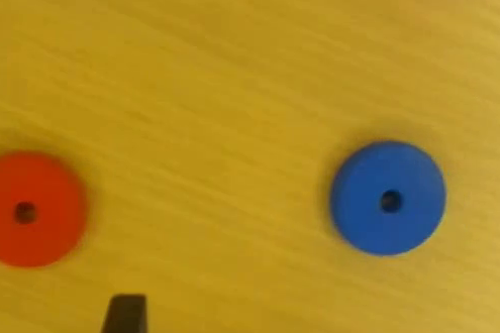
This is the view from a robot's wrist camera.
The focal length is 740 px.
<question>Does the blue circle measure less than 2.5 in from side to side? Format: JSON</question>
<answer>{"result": true}</answer>
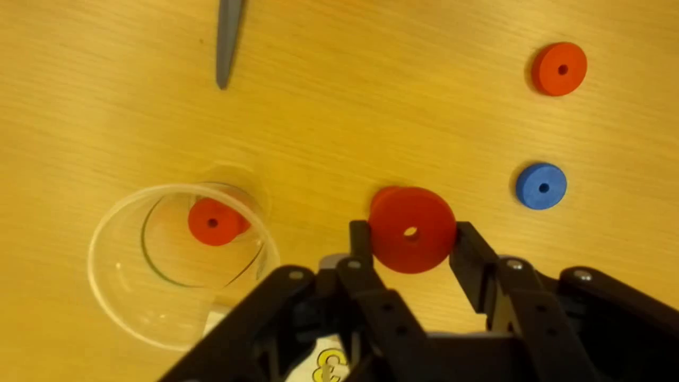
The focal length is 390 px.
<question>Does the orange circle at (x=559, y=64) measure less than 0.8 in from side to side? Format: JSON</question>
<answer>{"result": false}</answer>
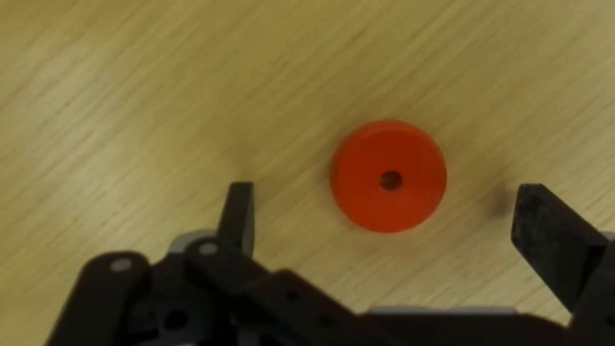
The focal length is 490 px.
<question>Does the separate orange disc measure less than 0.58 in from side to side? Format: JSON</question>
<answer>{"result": false}</answer>
